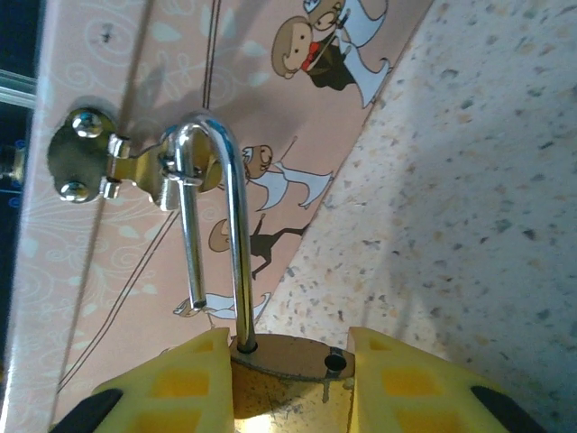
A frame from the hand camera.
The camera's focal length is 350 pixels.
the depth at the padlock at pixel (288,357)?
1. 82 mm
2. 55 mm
1
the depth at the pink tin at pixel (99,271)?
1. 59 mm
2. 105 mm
2
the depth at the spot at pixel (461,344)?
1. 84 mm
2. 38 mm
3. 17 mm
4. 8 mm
1
